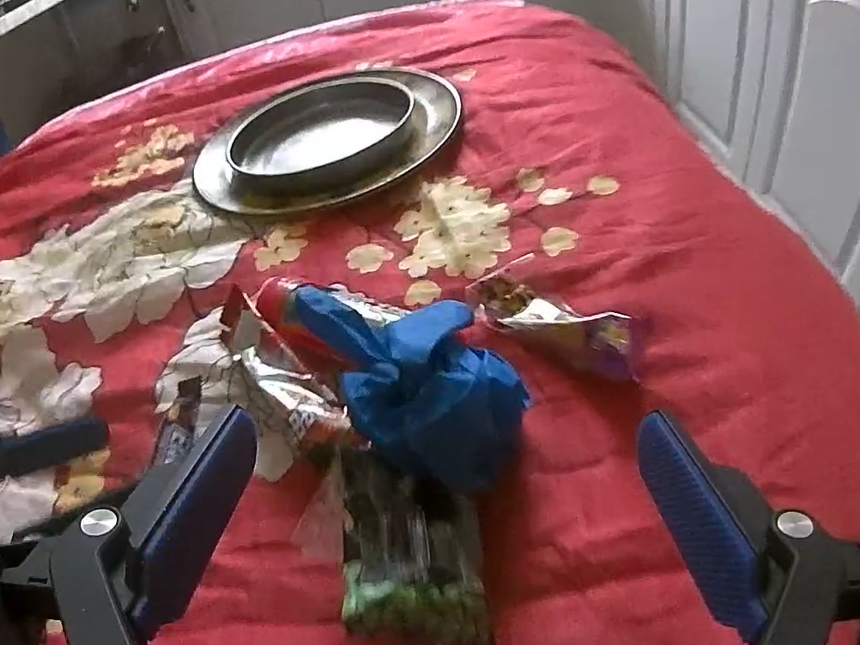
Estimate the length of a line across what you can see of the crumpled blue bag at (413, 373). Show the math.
Actual size ≈ 4.4 cm
Edges: (350, 419), (461, 339)
Size in the image = √((461 - 350)² + (419 - 339)²) = 137 px
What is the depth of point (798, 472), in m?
0.15
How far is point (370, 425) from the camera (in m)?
0.15
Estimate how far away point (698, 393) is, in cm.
18.6
